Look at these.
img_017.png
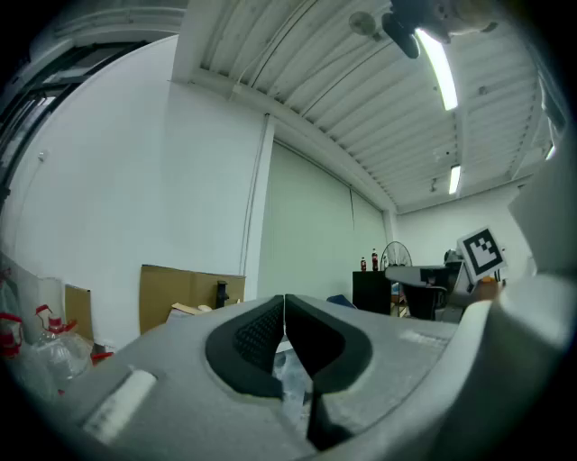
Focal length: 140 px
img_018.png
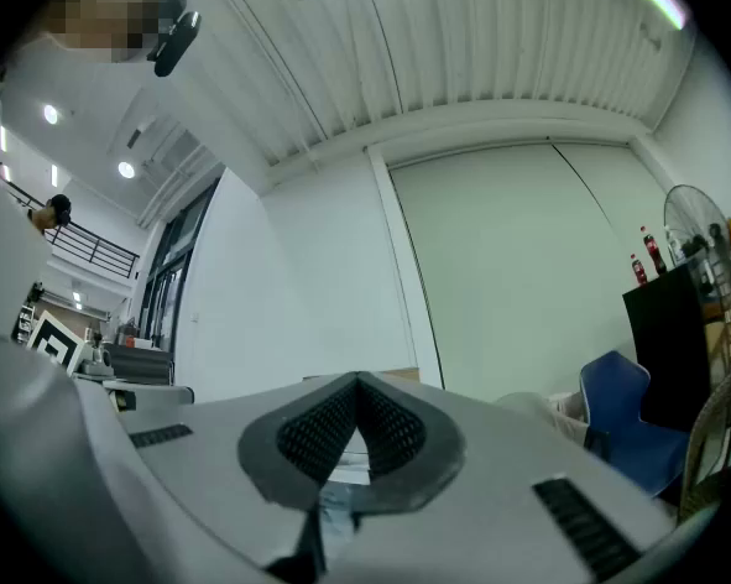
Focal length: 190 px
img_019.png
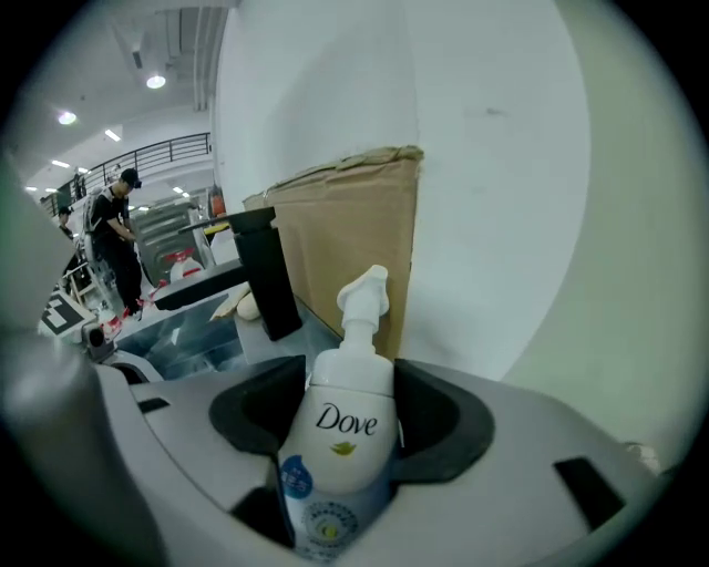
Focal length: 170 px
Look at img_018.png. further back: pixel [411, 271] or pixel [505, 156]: pixel [505, 156]
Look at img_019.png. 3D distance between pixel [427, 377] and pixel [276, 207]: 0.30 m
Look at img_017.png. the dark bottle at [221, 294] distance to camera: 0.63 m
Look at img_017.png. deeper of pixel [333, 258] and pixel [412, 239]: pixel [412, 239]
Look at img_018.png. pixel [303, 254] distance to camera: 1.22 m
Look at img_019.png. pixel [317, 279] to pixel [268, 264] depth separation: 0.04 m
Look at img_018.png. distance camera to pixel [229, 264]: 1.46 m
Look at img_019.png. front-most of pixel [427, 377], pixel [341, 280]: pixel [427, 377]
